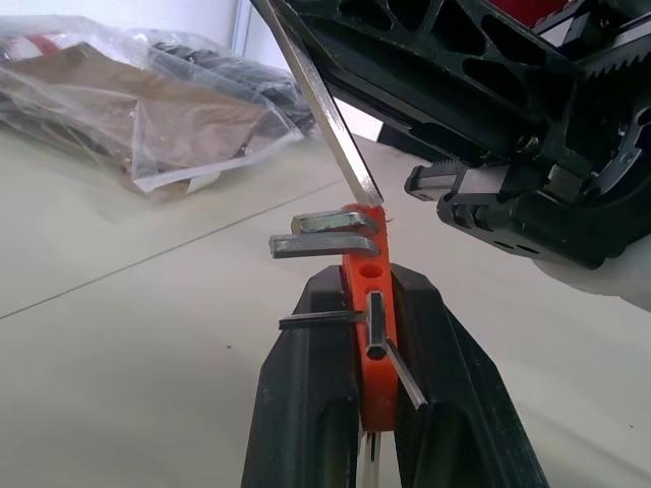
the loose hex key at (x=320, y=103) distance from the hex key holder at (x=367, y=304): 0.039 m.
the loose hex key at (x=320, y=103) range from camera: 0.077 m.
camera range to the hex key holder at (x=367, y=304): 0.071 m.
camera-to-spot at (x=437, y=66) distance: 0.076 m.
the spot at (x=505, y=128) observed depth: 0.086 m.
